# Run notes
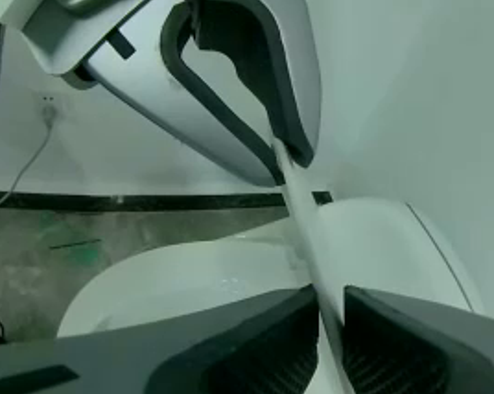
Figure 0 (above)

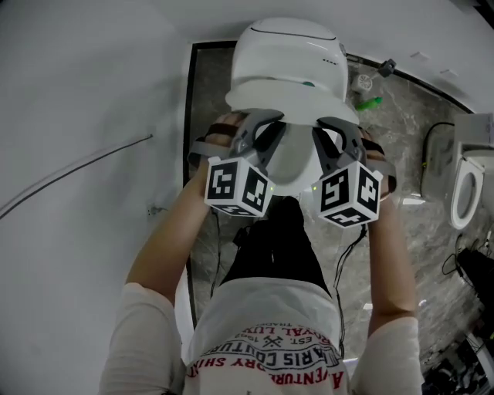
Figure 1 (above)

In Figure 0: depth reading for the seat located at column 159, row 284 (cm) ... 47.3
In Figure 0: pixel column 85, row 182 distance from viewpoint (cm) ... 86.1
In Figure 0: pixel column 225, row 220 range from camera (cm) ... 102.3
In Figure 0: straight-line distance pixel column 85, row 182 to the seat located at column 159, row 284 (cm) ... 55.2
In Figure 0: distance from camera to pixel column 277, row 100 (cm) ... 12.9
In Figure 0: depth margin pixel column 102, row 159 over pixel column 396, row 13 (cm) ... 28.6
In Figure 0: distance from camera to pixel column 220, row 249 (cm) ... 50.4
